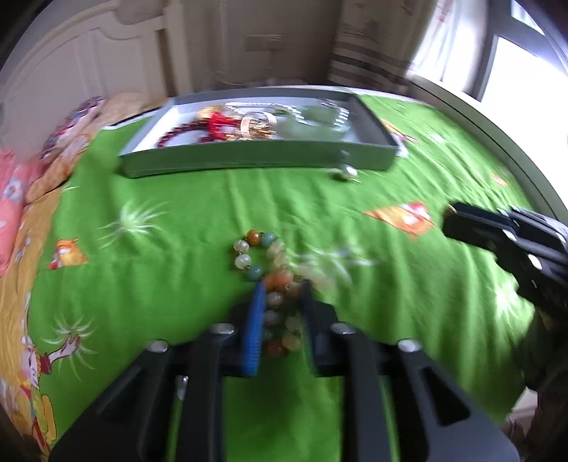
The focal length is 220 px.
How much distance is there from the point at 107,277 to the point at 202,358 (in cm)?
12.9

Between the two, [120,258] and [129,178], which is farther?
[129,178]

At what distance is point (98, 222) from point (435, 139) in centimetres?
47.8

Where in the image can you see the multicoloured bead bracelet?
(265, 254)

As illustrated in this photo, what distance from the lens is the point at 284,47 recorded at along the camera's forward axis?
0.748 meters

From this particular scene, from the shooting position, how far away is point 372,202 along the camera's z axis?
0.585ft

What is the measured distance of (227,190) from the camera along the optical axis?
0.598ft

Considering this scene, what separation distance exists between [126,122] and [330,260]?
437 mm

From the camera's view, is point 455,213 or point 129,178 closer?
point 455,213

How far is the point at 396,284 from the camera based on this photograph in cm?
13.3

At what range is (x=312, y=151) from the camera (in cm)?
18.6

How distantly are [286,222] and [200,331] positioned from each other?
9.6 cm

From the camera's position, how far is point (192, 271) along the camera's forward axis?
13.6 centimetres

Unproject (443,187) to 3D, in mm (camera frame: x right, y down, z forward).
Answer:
(186, -54, 199)

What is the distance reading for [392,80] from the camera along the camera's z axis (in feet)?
1.619

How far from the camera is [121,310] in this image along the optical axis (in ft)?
0.378

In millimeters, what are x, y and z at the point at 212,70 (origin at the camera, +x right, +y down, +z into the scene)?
(-320, -742, 755)

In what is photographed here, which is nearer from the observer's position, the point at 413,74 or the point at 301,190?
the point at 301,190
